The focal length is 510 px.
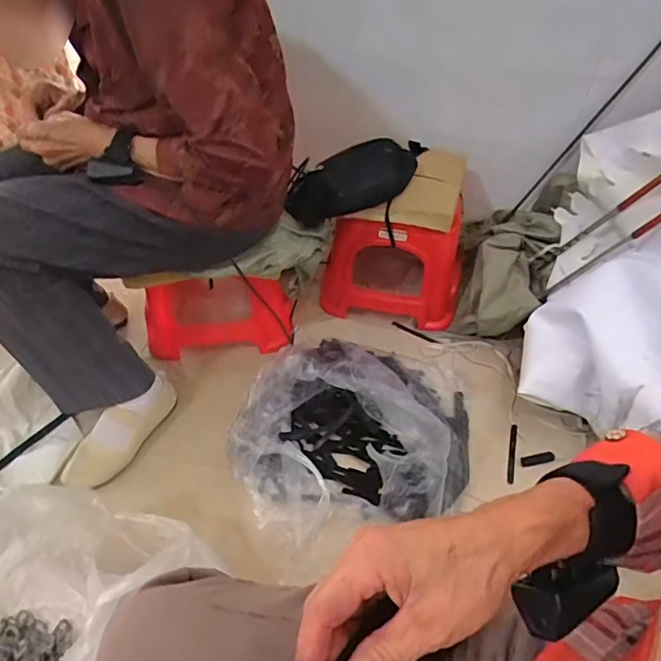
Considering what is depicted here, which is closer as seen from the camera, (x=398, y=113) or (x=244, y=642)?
(x=244, y=642)

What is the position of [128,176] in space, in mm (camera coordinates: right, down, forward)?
(-288, -220, 735)

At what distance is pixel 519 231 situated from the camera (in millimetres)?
1235

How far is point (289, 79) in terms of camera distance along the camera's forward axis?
1.15m

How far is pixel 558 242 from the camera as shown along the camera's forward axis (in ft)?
4.00

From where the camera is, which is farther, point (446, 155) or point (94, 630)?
point (446, 155)

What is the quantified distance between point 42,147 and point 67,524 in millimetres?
535

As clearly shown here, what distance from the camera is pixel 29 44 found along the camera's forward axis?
3.904 ft

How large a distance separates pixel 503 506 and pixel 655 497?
98 mm

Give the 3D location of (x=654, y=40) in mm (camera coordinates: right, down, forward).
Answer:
(774, -693, 1228)

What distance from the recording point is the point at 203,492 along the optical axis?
90.8cm

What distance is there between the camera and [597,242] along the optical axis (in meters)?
1.18

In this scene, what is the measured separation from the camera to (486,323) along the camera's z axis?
116.2 centimetres

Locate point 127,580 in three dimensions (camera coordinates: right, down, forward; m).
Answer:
(-0.221, 0.272, 0.559)

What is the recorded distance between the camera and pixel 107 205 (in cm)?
72.7

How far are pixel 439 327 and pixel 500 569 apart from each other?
0.98 m

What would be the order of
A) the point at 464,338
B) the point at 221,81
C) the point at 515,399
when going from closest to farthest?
1. the point at 221,81
2. the point at 515,399
3. the point at 464,338

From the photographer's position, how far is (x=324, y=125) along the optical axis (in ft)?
4.30

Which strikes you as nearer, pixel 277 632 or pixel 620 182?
pixel 277 632

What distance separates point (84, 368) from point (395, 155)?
2.372 feet

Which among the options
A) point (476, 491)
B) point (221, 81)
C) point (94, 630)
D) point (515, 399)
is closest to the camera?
point (94, 630)

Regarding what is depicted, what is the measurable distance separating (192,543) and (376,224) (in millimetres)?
690

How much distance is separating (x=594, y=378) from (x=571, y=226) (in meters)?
0.42
